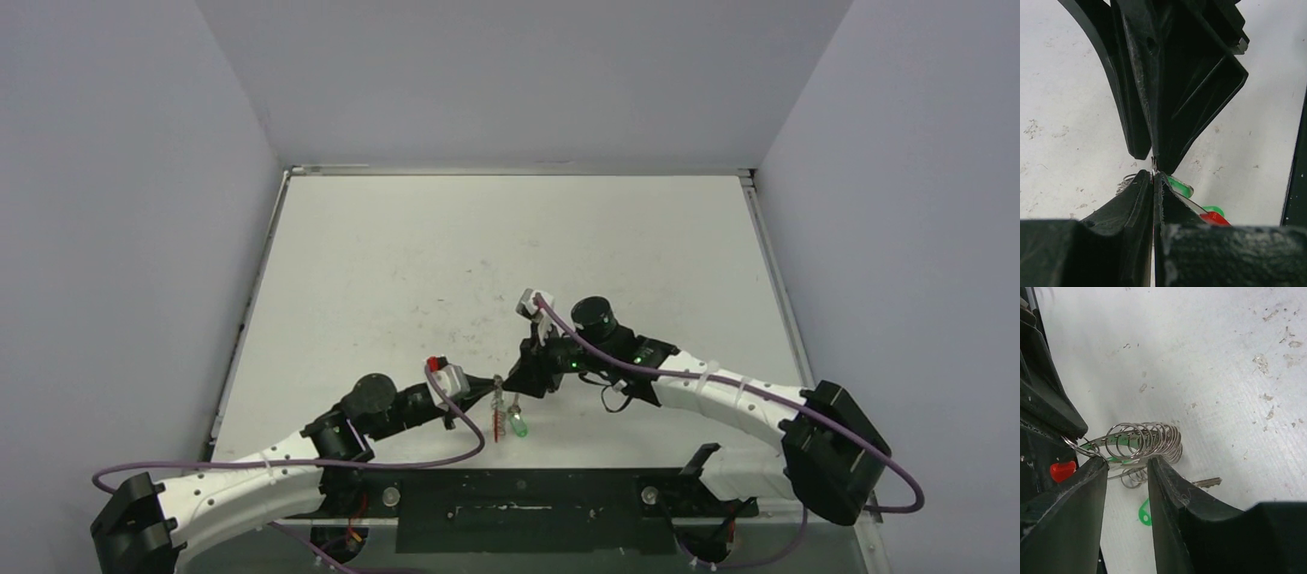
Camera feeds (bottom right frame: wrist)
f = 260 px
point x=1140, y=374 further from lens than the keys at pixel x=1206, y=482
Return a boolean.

true

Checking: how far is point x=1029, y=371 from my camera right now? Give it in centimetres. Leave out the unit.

13.9

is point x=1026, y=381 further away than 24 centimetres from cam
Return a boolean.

false

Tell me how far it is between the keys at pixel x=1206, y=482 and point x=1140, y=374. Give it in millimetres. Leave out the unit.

140

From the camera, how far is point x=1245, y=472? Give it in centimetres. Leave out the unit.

24.6

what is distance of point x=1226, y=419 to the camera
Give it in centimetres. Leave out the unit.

26.0

